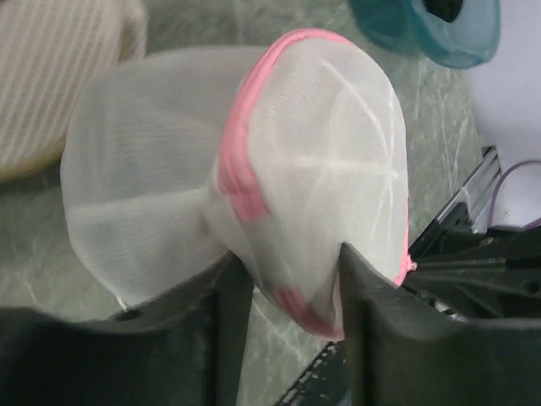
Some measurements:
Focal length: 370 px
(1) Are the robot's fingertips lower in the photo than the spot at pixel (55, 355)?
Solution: No.
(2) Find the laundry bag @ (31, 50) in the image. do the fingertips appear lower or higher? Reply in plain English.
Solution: In the image, the fingertips appear lower than the laundry bag @ (31, 50).
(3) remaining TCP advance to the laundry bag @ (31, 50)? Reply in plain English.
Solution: Depth-wise, along the approach, the laundry bag @ (31, 50) lies in front of the fingers by 82 millimeters.
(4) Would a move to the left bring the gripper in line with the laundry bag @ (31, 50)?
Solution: Yes.
